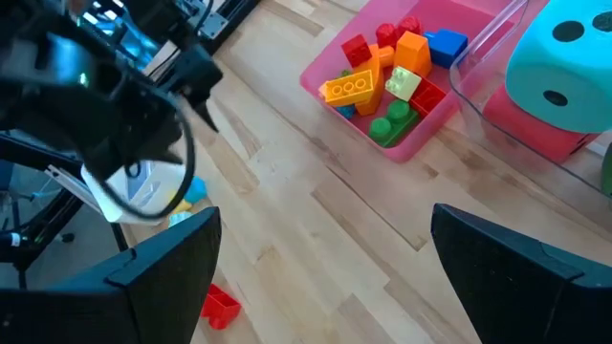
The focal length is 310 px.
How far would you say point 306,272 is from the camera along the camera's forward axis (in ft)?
1.33

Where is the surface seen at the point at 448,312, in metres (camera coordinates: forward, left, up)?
(0.322, -0.150, -0.148)

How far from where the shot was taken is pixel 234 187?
51.2cm

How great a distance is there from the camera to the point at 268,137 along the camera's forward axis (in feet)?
1.70

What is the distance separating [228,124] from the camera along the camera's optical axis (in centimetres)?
57.3

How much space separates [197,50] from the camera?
354mm

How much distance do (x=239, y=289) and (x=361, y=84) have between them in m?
0.33

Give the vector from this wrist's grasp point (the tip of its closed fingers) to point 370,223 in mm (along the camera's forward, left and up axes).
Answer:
(282, -72, -46)

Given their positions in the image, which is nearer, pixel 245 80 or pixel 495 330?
pixel 495 330

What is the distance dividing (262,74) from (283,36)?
0.08 meters

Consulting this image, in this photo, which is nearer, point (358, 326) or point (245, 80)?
point (358, 326)

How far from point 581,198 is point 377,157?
0.707ft

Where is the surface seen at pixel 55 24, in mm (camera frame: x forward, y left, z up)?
(250, 201, 119)

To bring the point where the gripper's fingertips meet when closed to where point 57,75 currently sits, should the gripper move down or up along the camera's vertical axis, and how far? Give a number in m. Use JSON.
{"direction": "up", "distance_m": 0.088}

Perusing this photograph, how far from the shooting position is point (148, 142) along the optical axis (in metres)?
0.30

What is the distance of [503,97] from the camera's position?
0.951ft

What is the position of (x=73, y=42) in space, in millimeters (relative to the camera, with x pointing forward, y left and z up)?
(251, 189, 105)

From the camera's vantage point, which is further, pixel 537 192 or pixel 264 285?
pixel 264 285

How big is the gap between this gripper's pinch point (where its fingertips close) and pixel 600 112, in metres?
0.23

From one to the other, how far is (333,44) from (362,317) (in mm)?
357

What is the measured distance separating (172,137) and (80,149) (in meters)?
0.08

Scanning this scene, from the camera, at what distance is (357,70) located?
17.13 inches

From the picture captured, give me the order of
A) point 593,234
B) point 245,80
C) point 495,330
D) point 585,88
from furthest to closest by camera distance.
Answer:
point 245,80 → point 593,234 → point 585,88 → point 495,330

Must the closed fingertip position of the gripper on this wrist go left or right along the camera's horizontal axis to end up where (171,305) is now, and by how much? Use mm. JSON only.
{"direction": "left", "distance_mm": 42}

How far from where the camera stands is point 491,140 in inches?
13.56

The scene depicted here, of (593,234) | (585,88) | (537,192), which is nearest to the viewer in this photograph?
(585,88)
